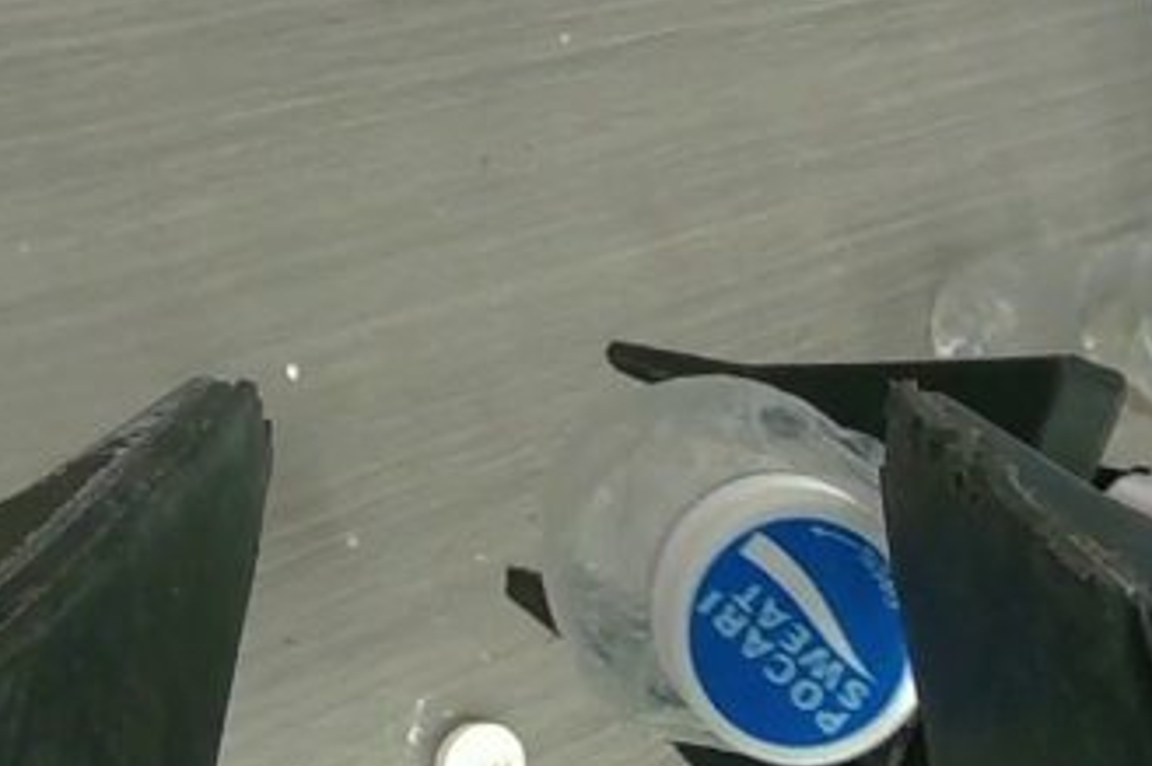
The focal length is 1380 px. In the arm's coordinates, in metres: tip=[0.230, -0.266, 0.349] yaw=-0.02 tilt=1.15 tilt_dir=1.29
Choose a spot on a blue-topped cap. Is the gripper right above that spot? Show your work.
Blue-topped cap: pixel (782, 638)
Where the gripper would land: (38, 500)
Offset right in the picture ≈ 0.021 m
Offset up in the picture ≈ -0.023 m
Picture right, in the arm's axes = (cos(yaw), sin(yaw)) = (cos(-0.02), sin(-0.02)) = (1.000, -0.020)
Picture up, in the arm's axes = (-sin(yaw), cos(yaw)) = (0.020, 1.000)
Move = offset right * picture right + offset up * picture up = 0.021 * (1.000, -0.020) + (-0.023) * (0.020, 1.000) = (0.021, -0.023) m
Target = tip + move = (0.230, -0.266) + (0.021, -0.023) = (0.251, -0.289) m
Distance to move = sqrt(0.021^2 + (-0.023)^2) = 0.031 m
Lined up (within 0.02 m)? 0.031 >= 0.02, so no
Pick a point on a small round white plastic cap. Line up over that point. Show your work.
Small round white plastic cap: pixel (477, 760)
Where the gripper would land: (38, 500)
Offset right in the picture ≈ 0.153 m
Offset up in the picture ≈ -0.089 m
Picture right, in the arm's axes = (cos(yaw), sin(yaw)) = (cos(-0.02), sin(-0.02)) = (1.000, -0.020)
Picture up, in the arm's axes = (-sin(yaw), cos(yaw)) = (0.020, 1.000)
Move = offset right * picture right + offset up * picture up = 0.153 * (1.000, -0.020) + (-0.089) * (0.020, 1.000) = (0.151, -0.092) m
Target = tip + move = (0.230, -0.266) + (0.151, -0.092) = (0.381, -0.358) m
Distance to move = sqrt(0.151^2 + (-0.092)^2) = 0.177 m
Lined up before moving (within 0.02 m)? 0.177 >= 0.02, so no
